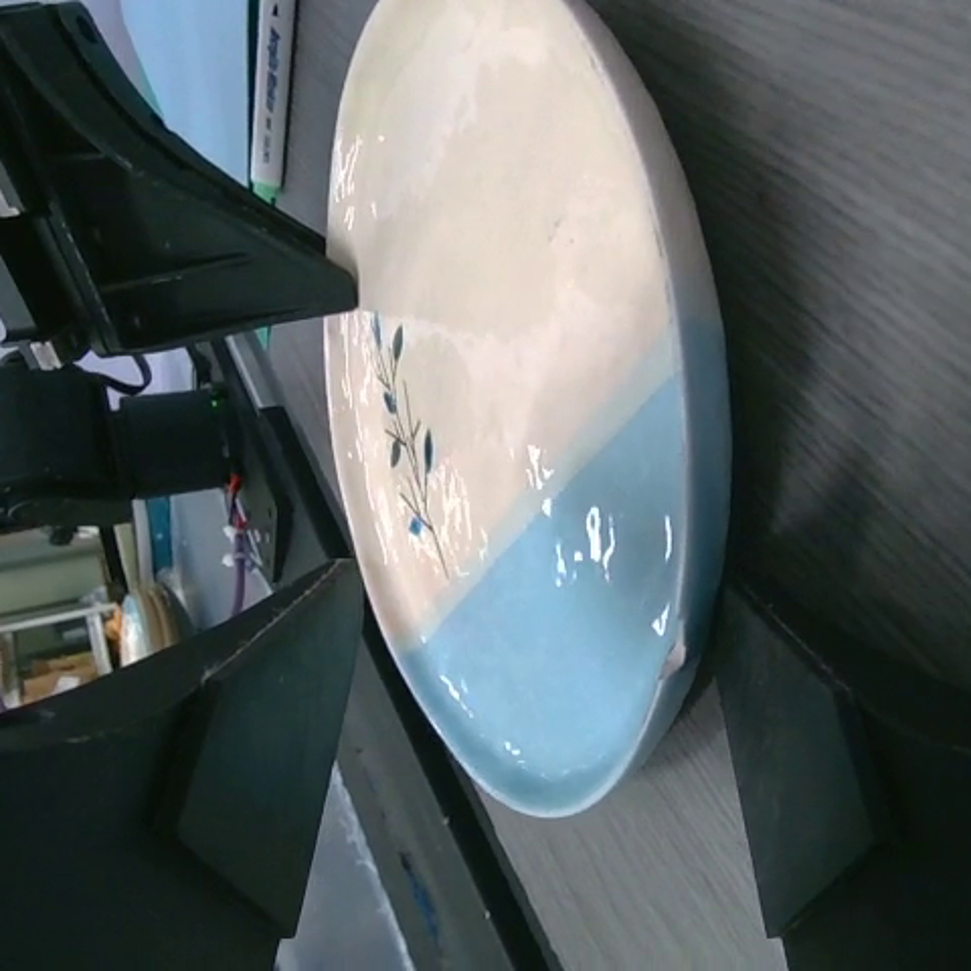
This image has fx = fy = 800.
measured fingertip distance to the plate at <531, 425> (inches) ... 1.9
